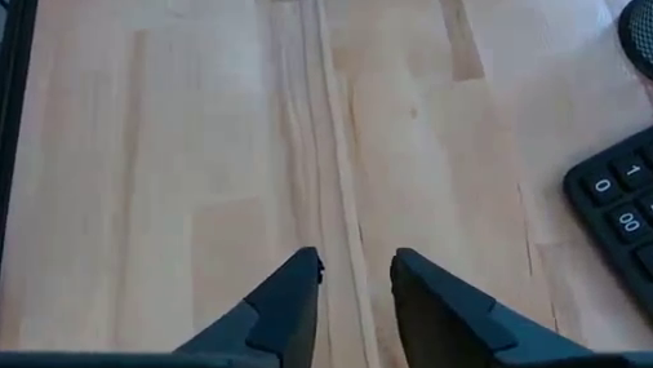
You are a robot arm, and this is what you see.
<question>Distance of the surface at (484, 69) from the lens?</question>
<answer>26.7 centimeters.</answer>
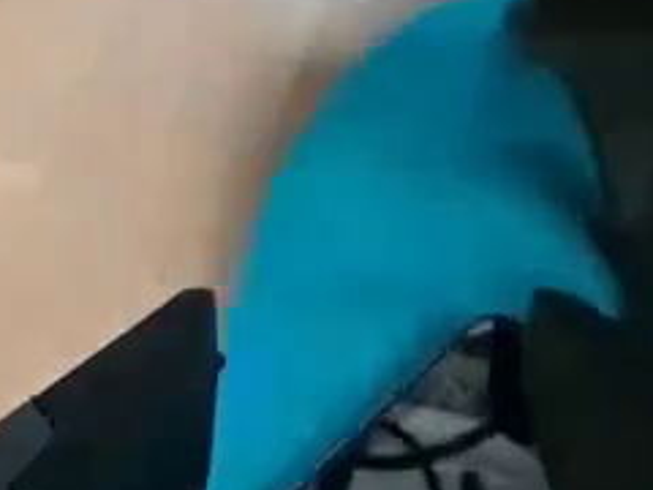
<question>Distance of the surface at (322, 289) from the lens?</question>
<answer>16.6 centimeters.</answer>
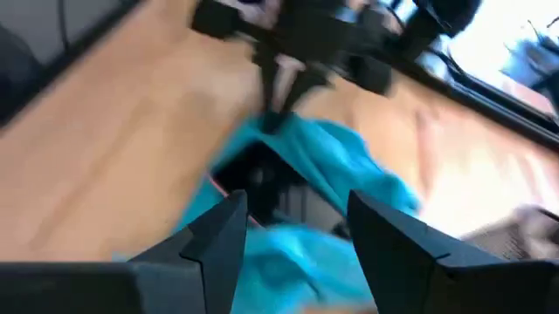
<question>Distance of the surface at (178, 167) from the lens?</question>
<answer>25.1 centimeters.</answer>
